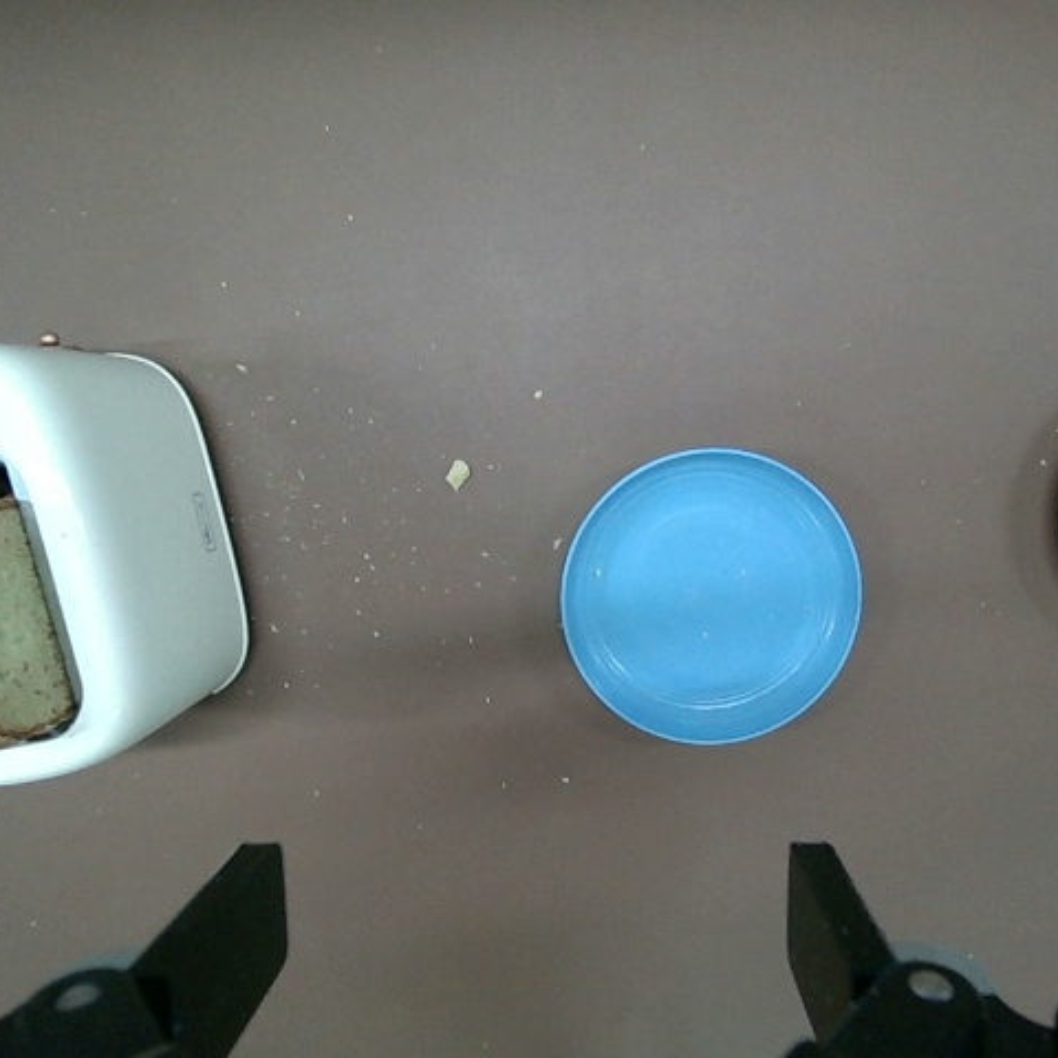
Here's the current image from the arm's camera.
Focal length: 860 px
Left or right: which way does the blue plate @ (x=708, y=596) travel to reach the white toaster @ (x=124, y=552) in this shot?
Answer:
left
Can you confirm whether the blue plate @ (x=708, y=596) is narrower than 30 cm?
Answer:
Yes
